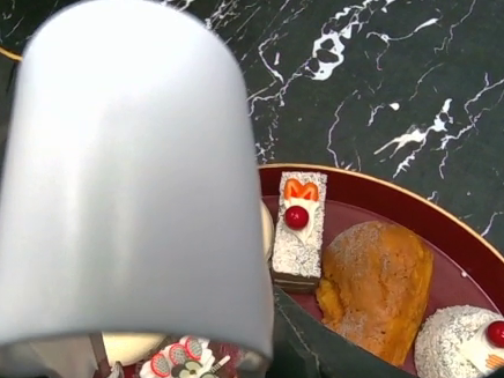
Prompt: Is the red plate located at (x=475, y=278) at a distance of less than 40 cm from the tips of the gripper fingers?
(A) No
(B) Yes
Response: B

